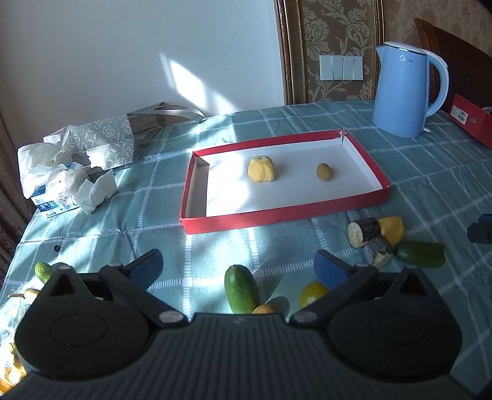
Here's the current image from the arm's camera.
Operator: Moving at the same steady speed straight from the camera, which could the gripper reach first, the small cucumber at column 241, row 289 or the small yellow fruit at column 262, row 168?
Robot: the small cucumber
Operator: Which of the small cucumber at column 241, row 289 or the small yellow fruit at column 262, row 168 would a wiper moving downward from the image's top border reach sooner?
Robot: the small yellow fruit
